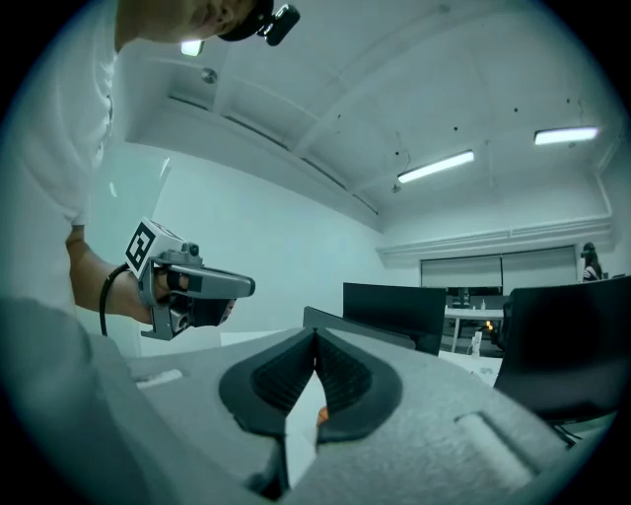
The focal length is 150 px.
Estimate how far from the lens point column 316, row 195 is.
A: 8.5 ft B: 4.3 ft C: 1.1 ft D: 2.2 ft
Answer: A
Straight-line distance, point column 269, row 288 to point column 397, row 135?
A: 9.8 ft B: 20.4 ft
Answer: A
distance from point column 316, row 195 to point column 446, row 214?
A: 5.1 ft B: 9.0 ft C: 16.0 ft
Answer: B
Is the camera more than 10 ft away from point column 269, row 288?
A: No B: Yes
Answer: A
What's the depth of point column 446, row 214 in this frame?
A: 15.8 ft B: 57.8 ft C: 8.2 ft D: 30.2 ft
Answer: C
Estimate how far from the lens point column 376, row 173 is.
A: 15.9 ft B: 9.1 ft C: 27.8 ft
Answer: B
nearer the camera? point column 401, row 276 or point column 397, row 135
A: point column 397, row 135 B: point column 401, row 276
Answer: A
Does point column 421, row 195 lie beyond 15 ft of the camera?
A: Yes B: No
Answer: B
